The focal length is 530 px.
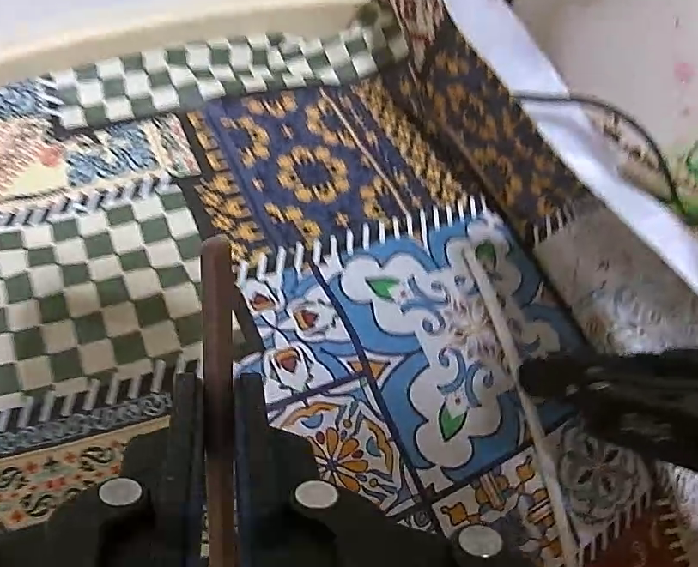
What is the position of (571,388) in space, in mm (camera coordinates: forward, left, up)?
(222, -103, -47)

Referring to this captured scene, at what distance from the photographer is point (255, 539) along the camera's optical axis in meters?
0.073

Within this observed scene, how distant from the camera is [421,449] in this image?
0.234 metres

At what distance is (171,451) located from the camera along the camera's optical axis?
0.088 m

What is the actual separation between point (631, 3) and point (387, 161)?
202 mm

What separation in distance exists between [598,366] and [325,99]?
0.238 metres

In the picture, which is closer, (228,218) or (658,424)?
(658,424)

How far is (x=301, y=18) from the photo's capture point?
0.340 m

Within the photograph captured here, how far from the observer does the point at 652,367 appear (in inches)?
8.74

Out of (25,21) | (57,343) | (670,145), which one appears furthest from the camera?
(670,145)

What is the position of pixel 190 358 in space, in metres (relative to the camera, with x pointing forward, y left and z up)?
(0.224, 0.069, -0.033)

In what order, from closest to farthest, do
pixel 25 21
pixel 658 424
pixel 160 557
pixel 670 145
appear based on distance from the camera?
pixel 160 557 → pixel 658 424 → pixel 25 21 → pixel 670 145

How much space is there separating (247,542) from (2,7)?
0.996ft

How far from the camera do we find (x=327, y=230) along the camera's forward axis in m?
0.282

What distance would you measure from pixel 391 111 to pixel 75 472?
0.963ft

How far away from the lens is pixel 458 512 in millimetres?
221

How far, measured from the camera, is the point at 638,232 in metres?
0.248

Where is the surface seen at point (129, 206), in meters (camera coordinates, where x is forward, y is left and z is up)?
(0.253, 0.113, 0.040)

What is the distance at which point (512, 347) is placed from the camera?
0.274 m

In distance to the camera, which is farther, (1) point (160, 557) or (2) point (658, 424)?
(2) point (658, 424)

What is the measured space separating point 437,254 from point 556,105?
0.146 meters

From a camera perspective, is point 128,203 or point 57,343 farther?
point 128,203

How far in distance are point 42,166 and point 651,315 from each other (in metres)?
0.370
